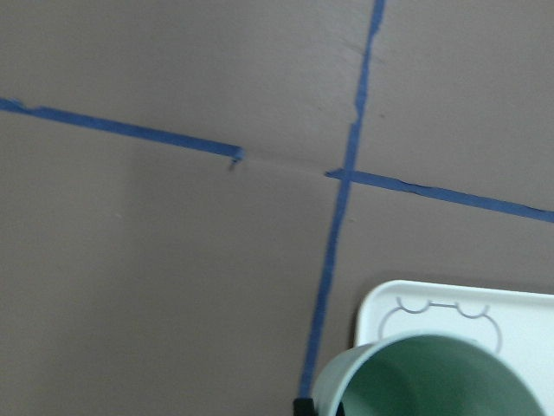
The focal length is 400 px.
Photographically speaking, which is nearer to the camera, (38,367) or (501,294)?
(38,367)

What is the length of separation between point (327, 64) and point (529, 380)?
12.38 inches

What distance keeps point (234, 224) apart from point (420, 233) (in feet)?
0.512

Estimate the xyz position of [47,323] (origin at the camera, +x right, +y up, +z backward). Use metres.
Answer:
(-0.175, -0.089, -0.303)

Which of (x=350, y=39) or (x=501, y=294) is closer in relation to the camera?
(x=501, y=294)

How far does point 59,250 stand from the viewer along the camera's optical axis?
310 millimetres

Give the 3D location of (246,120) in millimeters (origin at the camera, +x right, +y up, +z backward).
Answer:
(-27, 72, -335)

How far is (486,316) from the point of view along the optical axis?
0.333 m

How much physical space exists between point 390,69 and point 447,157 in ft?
0.299

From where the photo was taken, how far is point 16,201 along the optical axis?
1.020ft

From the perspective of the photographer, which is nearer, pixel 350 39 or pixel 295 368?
pixel 295 368

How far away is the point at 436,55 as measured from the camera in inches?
14.10

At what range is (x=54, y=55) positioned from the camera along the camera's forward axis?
1.074 feet

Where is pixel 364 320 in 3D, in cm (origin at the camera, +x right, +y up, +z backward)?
(7.0, -9.1, -32.0)

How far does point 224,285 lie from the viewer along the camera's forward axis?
0.318 metres

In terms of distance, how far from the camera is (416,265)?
334 mm

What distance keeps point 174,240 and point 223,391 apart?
0.123 meters

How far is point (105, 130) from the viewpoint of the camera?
0.323 metres

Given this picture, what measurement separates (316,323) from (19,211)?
24.9cm

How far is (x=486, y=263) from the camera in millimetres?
340

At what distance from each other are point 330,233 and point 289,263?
0.136 ft
